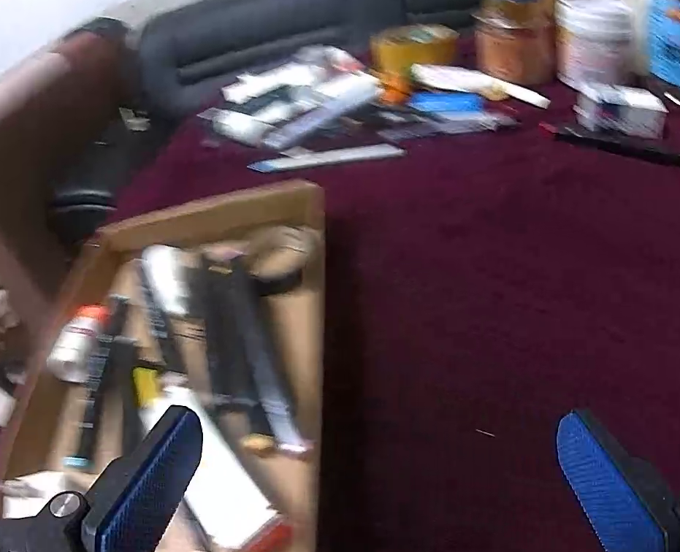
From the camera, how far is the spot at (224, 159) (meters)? 0.475 m
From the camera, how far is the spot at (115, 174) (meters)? 1.202 m
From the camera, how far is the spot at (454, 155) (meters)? 0.378 m
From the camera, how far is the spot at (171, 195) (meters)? 0.446 m
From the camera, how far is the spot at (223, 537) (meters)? 0.162 m
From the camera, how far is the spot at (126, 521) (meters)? 0.071 m
